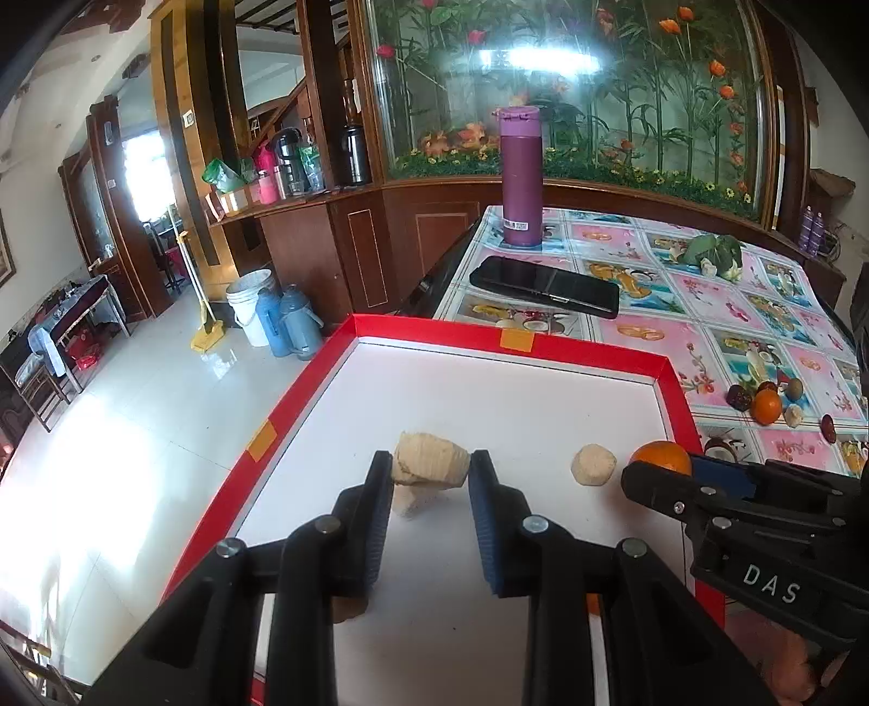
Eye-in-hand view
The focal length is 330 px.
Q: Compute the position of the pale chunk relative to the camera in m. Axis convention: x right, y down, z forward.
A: (0.000, 0.030, 0.115)
